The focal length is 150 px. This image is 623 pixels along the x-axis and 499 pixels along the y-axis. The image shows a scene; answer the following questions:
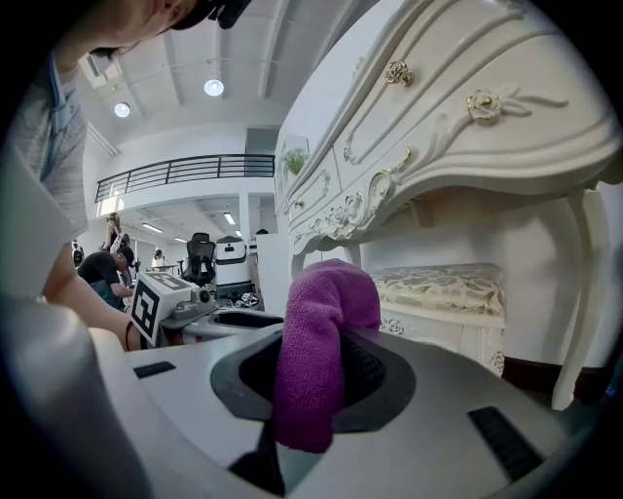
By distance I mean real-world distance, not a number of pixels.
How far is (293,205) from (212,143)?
466.3 centimetres

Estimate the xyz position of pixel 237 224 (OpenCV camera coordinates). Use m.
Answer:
(-2.361, -0.763, 4.104)

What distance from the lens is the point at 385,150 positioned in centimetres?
16.1

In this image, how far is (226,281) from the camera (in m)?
2.236

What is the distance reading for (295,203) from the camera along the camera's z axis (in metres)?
0.457

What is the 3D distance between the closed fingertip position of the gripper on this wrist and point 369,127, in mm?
267

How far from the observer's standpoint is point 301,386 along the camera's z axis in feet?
0.204

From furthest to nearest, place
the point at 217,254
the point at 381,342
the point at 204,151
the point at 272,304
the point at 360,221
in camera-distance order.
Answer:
the point at 204,151
the point at 217,254
the point at 272,304
the point at 360,221
the point at 381,342

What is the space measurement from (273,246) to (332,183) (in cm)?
102.6

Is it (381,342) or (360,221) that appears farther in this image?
(360,221)

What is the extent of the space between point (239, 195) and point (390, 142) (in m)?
4.100

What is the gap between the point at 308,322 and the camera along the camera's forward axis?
7.6cm

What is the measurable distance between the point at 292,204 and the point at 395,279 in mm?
427

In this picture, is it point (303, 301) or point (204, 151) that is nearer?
point (303, 301)

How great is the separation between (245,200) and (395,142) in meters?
4.008

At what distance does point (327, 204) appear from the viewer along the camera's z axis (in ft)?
1.103

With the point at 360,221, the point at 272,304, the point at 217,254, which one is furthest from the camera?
the point at 217,254

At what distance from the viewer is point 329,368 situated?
2.71 inches

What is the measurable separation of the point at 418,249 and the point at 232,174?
4.458 m

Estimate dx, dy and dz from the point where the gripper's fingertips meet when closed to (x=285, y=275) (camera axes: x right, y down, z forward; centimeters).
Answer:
(-24.8, 16.7, 114.1)

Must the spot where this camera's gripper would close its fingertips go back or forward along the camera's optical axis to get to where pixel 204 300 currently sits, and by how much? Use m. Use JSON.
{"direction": "forward", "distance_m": 0.067}

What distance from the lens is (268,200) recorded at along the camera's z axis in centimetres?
391.3

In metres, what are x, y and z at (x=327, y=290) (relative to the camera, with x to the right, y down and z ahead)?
(0.008, 0.027, 0.095)

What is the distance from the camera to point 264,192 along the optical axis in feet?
12.002

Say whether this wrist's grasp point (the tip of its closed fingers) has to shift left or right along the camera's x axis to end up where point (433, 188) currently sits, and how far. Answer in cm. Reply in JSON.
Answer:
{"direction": "right", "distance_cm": 13.7}

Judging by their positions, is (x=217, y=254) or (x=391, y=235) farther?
(x=217, y=254)

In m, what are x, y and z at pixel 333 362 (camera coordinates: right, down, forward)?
(0.010, 0.063, 0.071)
